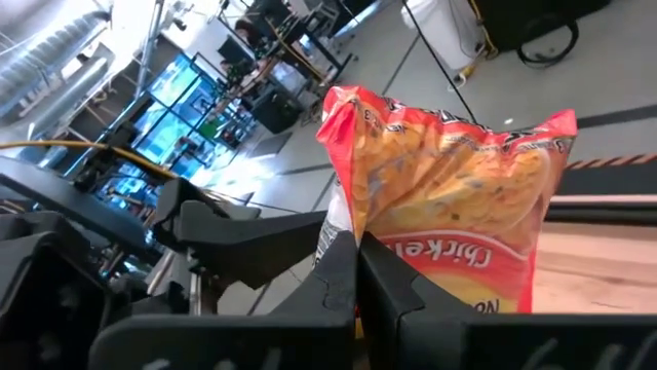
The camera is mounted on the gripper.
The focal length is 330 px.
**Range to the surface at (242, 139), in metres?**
5.65 m.

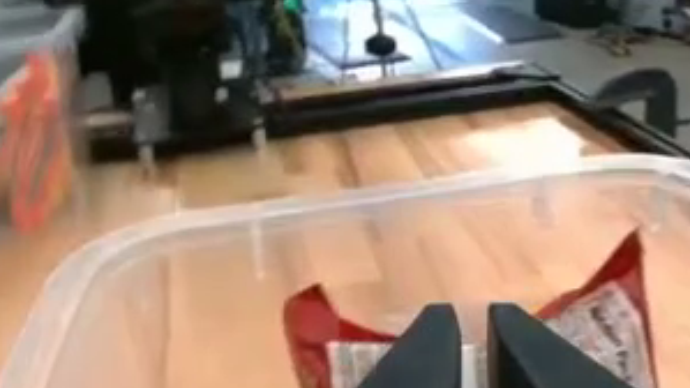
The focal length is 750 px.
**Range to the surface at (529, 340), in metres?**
0.09 m.

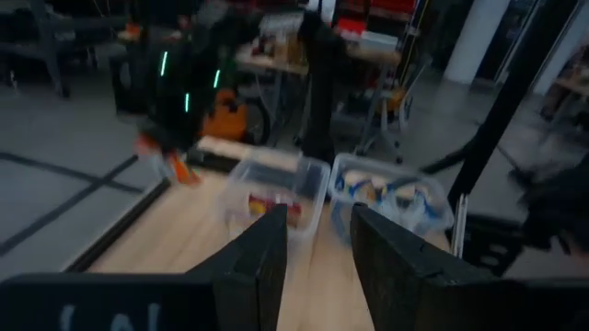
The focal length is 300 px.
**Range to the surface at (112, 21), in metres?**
3.45 m.

